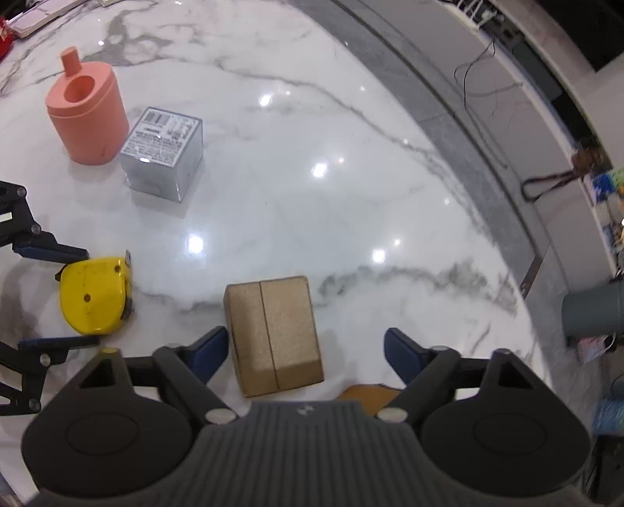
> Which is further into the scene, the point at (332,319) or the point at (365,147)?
point at (365,147)
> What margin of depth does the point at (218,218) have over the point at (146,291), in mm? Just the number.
29
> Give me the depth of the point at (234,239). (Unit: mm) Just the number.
208
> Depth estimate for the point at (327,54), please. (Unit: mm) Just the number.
291
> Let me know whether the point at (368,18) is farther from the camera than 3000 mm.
no
